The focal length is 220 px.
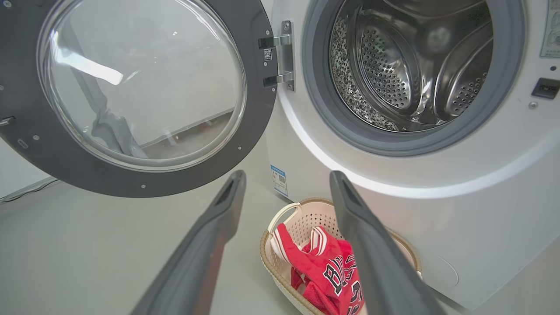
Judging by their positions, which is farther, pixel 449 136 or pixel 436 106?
pixel 436 106

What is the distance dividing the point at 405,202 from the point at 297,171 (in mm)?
259

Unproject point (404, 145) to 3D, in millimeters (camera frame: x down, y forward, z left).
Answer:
(-19, 350, -206)

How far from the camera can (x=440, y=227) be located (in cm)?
35.4

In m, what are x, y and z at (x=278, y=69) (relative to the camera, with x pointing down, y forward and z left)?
(-0.176, 0.435, -0.002)

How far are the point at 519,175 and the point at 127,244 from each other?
0.84 meters

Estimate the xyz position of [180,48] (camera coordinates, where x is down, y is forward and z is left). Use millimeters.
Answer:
(-158, 311, 143)

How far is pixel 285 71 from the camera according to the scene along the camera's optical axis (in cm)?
44.4

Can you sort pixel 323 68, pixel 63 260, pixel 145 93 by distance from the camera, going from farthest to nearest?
pixel 63 260, pixel 323 68, pixel 145 93

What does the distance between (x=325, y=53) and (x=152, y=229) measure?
2.208 ft

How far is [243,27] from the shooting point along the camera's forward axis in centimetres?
35.5

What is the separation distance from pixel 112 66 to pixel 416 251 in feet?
1.96

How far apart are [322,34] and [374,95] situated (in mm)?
374

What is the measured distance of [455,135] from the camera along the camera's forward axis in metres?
0.29

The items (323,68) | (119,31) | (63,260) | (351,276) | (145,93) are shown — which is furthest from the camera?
(63,260)

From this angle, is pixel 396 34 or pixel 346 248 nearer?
pixel 346 248

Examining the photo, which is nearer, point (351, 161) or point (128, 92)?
point (128, 92)

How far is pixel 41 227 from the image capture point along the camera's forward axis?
2.234 ft

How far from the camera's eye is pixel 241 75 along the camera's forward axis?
379mm

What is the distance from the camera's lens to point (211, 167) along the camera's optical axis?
0.43 metres

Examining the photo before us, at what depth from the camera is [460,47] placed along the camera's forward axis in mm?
489

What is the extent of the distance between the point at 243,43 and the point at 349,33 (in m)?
0.41

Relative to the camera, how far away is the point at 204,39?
319 millimetres
